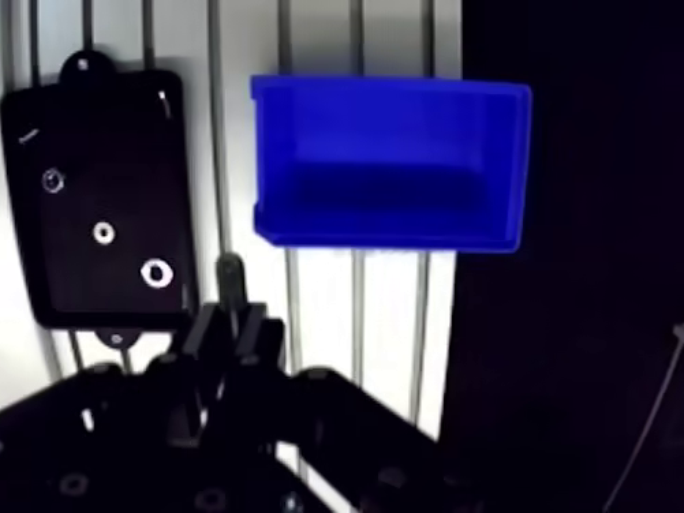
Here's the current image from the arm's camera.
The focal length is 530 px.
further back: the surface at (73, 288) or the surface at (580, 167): surface at (580, 167)
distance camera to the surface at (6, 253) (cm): 38
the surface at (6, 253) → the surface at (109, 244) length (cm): 10
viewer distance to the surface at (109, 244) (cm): 38
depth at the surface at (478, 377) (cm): 152
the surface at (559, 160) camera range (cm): 131
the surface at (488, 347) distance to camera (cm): 149
